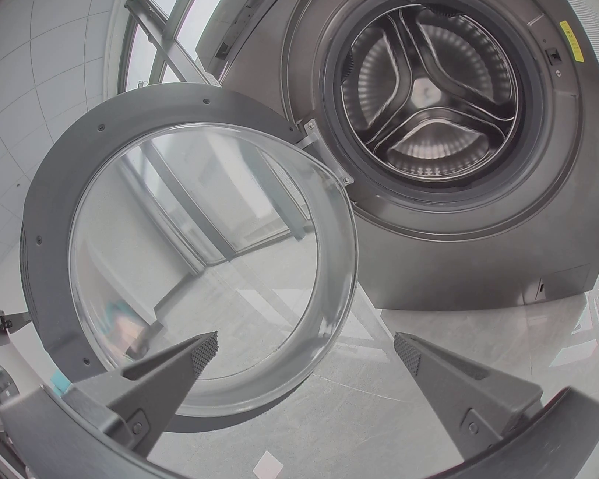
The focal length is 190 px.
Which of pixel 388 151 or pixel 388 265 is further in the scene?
pixel 388 151

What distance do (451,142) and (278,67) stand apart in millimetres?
452

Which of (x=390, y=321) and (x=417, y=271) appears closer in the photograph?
(x=417, y=271)

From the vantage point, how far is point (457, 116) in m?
0.34

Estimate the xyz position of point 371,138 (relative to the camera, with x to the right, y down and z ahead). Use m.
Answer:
(0.215, -0.301, 0.512)

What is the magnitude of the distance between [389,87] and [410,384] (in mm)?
720

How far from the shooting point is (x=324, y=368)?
48.6 centimetres

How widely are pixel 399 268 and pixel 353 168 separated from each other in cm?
23.7

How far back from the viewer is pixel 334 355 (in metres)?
0.50

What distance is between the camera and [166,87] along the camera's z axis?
0.16 metres

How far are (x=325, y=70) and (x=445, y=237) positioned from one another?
13.04 inches

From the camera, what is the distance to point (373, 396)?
1.132 feet

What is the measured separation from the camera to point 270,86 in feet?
0.89

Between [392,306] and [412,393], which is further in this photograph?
[392,306]

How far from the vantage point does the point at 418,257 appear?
1.116 ft

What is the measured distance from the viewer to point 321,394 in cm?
42.2

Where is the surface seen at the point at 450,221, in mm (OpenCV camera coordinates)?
(250, -30, 264)

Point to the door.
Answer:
(191, 251)
